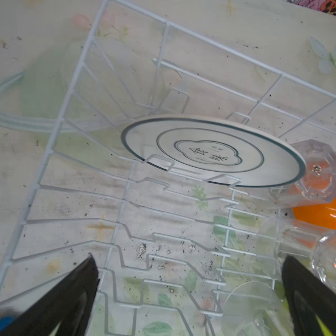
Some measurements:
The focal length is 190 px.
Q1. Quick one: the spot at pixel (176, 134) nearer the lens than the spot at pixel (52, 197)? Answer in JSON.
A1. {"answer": true}

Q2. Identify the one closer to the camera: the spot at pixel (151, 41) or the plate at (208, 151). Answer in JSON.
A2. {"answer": "plate at (208, 151)"}

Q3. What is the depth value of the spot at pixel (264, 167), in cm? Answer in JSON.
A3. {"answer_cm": 17.6}

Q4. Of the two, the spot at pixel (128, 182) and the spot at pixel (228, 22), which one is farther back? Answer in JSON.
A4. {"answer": "spot at pixel (228, 22)"}

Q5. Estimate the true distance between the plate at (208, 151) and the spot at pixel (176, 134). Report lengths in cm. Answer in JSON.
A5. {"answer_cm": 4.3}

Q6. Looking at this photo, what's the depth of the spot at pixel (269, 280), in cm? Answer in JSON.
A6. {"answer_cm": 27.9}

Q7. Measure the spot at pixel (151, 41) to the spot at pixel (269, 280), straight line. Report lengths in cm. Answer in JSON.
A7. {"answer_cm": 40.4}

